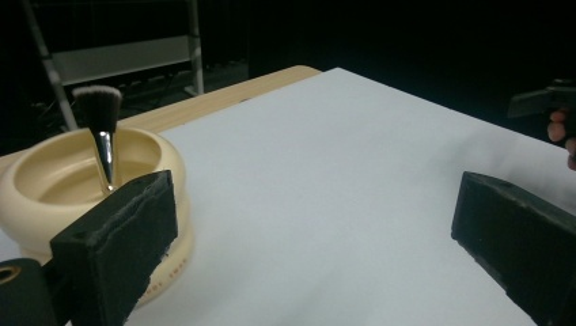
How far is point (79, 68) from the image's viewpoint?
4.737ft

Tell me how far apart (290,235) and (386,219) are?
0.106m

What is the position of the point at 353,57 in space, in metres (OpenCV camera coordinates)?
(0.240, -0.386, 1.076)

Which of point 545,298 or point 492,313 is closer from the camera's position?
point 545,298

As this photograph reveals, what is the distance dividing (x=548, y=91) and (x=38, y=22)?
1.707 m

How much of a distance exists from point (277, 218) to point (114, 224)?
23.9 centimetres

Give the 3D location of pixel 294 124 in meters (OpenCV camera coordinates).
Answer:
(0.009, -0.058, 0.441)

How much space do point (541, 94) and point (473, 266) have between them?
0.660 feet

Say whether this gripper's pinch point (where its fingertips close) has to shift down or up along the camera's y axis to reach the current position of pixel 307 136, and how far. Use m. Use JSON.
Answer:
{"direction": "up", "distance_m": 0.045}

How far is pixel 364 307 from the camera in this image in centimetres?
23.1

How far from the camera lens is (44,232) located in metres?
0.154

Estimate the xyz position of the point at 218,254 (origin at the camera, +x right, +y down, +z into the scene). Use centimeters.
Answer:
(-6.1, 7.9, 25.5)

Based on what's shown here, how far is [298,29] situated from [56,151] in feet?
4.144

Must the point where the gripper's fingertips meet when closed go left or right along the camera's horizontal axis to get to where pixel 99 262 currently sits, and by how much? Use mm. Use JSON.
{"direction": "left", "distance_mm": 45}

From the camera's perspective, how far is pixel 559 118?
319 millimetres

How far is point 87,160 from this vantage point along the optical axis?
21.9 centimetres

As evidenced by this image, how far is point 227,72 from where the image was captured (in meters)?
2.339

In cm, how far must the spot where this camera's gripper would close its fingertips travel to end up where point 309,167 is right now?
25.0

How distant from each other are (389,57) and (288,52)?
1.915 ft

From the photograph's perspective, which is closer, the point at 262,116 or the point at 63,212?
the point at 63,212

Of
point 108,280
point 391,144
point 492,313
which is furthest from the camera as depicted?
point 391,144

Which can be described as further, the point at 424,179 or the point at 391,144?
the point at 391,144

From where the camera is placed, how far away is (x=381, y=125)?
0.466m

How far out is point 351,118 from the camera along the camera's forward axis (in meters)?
0.473

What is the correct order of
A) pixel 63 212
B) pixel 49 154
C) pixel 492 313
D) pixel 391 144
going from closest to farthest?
pixel 63 212, pixel 49 154, pixel 492 313, pixel 391 144

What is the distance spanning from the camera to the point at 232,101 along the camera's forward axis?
52.1 cm

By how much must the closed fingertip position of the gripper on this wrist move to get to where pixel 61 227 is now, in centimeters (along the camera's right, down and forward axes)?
(-12.8, 2.6, 3.9)
